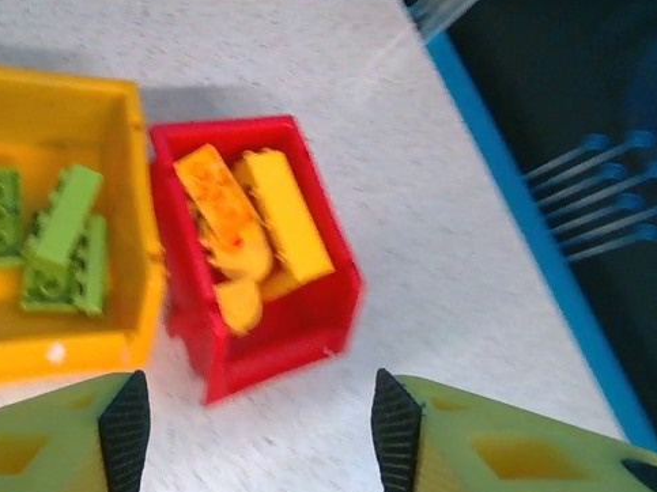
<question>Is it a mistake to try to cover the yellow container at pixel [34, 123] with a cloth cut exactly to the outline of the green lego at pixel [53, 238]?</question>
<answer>yes</answer>
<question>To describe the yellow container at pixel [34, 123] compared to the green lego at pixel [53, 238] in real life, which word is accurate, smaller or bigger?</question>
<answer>bigger</answer>
